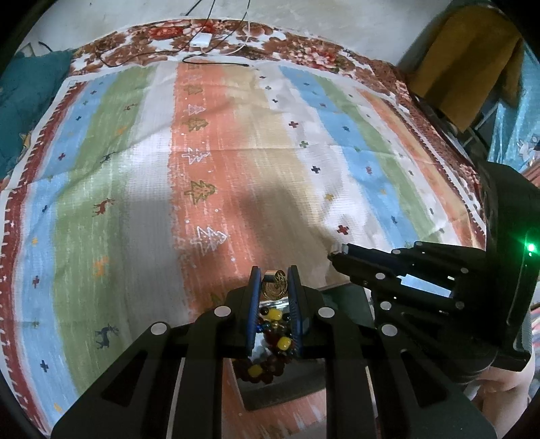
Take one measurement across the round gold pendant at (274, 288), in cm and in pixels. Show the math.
Physical size ≈ 1.9 cm
Opposite edges: (274, 270), (274, 300)
Size in pixels = 300 - 270 = 30 px
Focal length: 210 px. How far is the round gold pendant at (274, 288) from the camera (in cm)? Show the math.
Depth = focal length · physical size / size in pixels = 210 · 1.9 / 30 = 13.3 cm
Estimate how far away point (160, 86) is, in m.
0.340
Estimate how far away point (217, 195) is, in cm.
26.6
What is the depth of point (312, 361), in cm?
19.7
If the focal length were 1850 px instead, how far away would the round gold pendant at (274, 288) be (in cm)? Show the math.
Depth = focal length · physical size / size in pixels = 1850 · 1.9 / 30 = 117.2 cm
